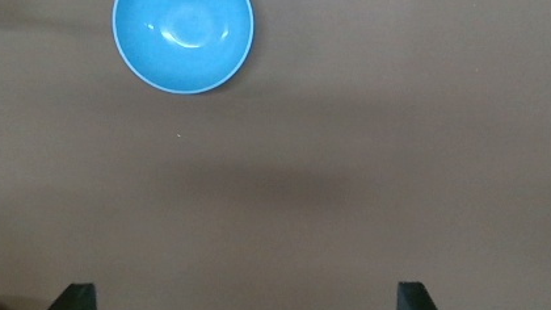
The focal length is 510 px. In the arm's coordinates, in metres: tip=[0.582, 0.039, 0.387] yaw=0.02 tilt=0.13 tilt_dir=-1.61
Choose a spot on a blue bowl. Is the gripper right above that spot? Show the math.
Blue bowl: at (181, 8)
Going straight down, the gripper lands at: (274, 79)
Offset right in the image ~ -0.092 m
Offset up in the image ~ 0.077 m
Image right, in the arm's axes = (cos(yaw), sin(yaw)) = (cos(0.02), sin(0.02)) = (1.000, 0.020)
Image up, in the arm's axes = (-sin(yaw), cos(yaw)) = (-0.020, 1.000)
Move = offset right * image right + offset up * image up = -0.092 * (1.000, 0.020) + 0.077 * (-0.020, 1.000) = (-0.094, 0.075) m
Goal = tip + move = (0.582, 0.039) + (-0.094, 0.075) = (0.488, 0.114) m
Distance to move = sqrt((-0.094)**2 + 0.075**2) = 0.120 m
Lined up (within 0.02 m)? 0.120 >= 0.02, so no
